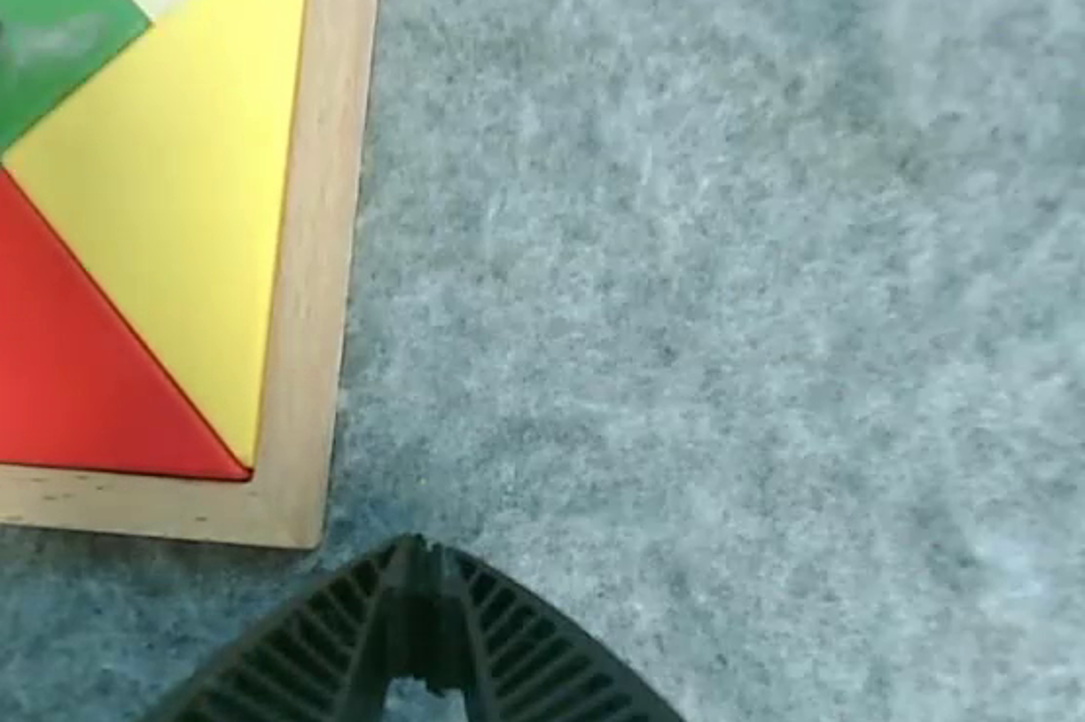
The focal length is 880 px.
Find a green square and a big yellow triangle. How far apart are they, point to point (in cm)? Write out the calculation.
Green square: pixel (63, 14), depth ~ 14.8 cm
Big yellow triangle: pixel (155, 170), depth ~ 14.2 cm
Gap across the image ~ 3.3 cm
Depth gap = 14.8 - 14.2 = 0.6 cm
Straight-line distance = sqrt(gap across the image**2 + depth gap**2) = sqrt(3.3**2 + 0.6**2) = 3.4 cm
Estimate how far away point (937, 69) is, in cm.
14.2
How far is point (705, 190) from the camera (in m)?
0.143
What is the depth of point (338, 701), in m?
0.093
